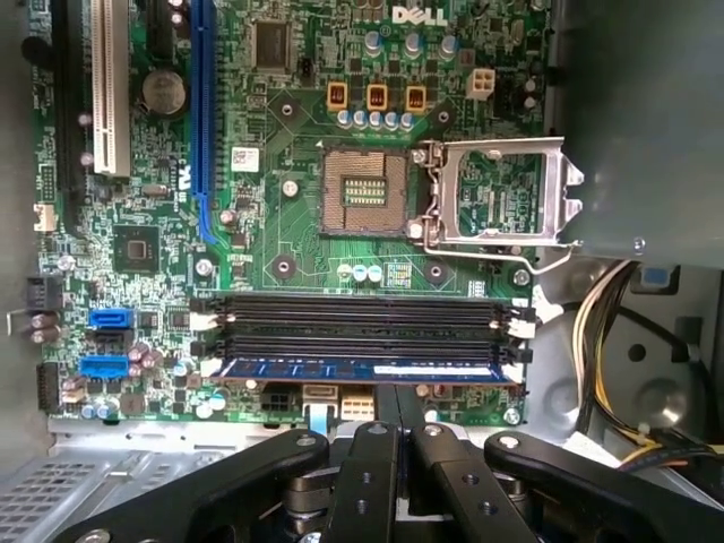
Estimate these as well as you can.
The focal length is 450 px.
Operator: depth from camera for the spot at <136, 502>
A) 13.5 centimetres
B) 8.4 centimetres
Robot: B
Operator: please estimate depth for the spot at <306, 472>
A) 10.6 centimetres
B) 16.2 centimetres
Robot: A
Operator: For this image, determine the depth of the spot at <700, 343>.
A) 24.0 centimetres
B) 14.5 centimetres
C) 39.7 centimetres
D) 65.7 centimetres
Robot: A
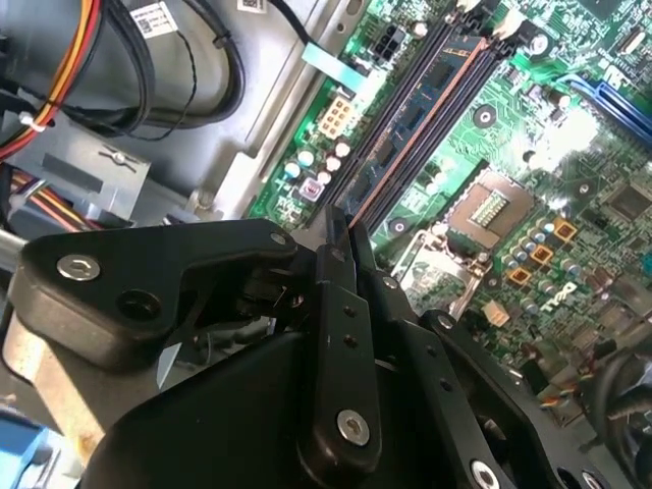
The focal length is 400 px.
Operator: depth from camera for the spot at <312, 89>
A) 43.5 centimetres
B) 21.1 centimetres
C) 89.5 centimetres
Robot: B
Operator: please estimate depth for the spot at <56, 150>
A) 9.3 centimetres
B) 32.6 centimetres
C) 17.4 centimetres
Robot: C
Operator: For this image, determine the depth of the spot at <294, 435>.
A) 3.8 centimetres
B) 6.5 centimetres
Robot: B
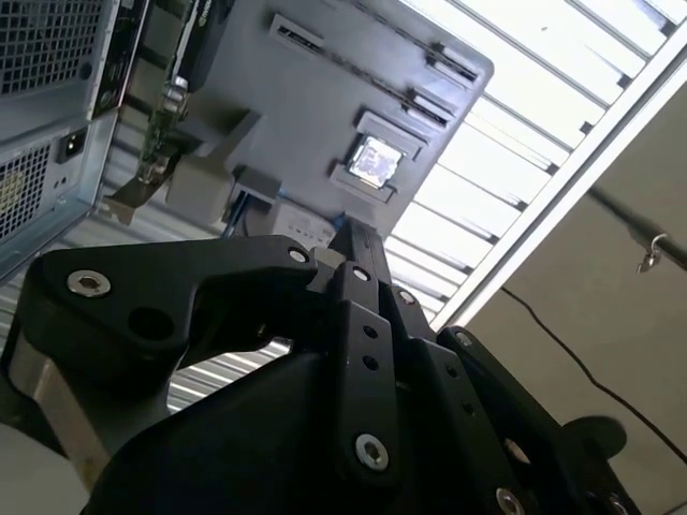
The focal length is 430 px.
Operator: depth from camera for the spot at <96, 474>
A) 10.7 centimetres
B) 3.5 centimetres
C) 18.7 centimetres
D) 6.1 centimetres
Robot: D
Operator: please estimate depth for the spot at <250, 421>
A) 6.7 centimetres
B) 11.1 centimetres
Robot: A
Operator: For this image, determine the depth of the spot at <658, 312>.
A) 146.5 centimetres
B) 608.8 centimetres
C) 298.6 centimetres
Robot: A
